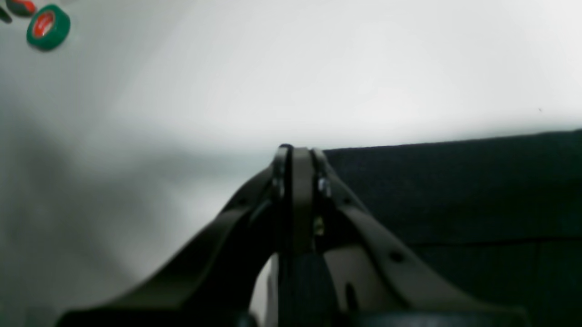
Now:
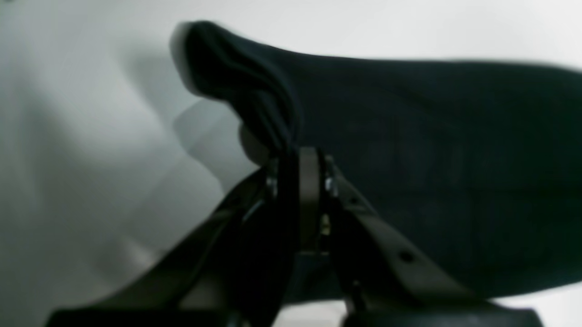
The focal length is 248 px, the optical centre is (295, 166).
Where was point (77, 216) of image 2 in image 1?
[147, 225]
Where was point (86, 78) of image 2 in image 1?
[137, 119]
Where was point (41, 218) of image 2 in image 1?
[121, 230]
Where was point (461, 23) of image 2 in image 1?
[424, 31]
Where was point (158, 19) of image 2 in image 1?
[184, 65]
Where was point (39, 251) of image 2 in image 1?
[123, 255]
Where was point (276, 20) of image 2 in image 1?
[276, 52]
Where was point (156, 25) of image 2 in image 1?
[184, 70]
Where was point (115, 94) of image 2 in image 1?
[161, 129]
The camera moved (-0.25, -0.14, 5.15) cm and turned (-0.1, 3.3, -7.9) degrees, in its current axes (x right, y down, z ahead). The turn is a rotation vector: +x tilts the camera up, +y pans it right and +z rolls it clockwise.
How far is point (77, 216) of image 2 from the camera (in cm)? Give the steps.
Match in image 1: (147, 225)
Lens distortion: small
With the camera's turn undone = (147, 225) rotated by (0.1, -3.3, 7.9) degrees = (120, 204)
Shift in x = 120 − 77 = 43 px
Pixels from centre = 120 − 295 = -175 px
Depth = (focal length × move right − pixels from centre × move ahead) / shift = (248 × (-0.25) − (-175) × 5.15) / 43 = (-62 − (-901.25)) / 43 = 839.25 / 43 = 19.5 cm
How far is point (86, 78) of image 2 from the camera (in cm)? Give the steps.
Match in image 1: (137, 119)
Lens distortion: small
With the camera's turn undone = (137, 119) rotated by (0.1, -3.3, 7.9) degrees = (125, 94)
Shift in x = 125 − 86 = 39 px
Pixels from centre = 125 − 295 = -170 px
Depth = (focal length × move right − pixels from centre × move ahead) / shift = (248 × (-0.25) − (-170) × 5.15) / 39 = (-62 − (-875.5)) / 39 = 813.5 / 39 = 20.9 cm
